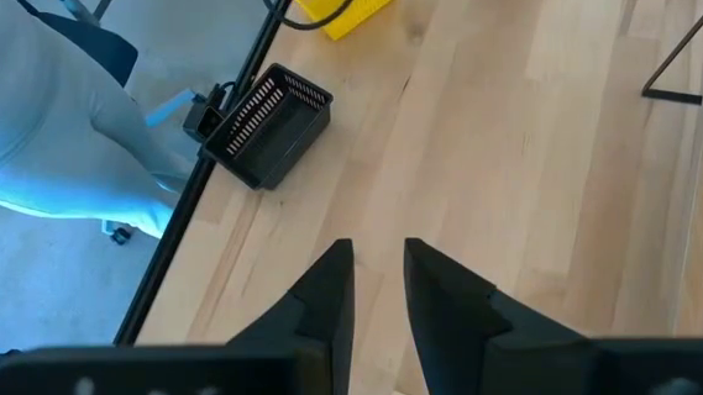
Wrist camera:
front-most of the surface at (245, 195), the surface at (340, 270)	The surface at (340, 270)
range to the surface at (56, 105)	75.5 centimeters
the surface at (67, 29) z distance from camera	123.3 centimeters
the surface at (387, 284) camera depth	46.8 centimeters
measured distance the surface at (245, 195) to the surface at (56, 105)	50.4 centimeters
the surface at (583, 279) distance from the surface at (387, 284)	20.8 centimeters
distance from the surface at (360, 317) to the surface at (340, 270)	39.8 centimeters
